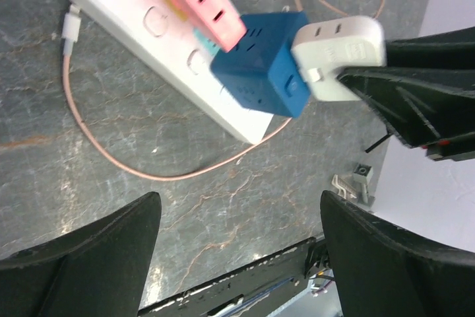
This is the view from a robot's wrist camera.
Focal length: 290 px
the white plug at (340, 43) left-right relation to gripper: Right.
gripper lateral delta to the blue cube at (254, 69): Right 0.01 meters.
the pink plug at (216, 19) left/right of gripper: Left.
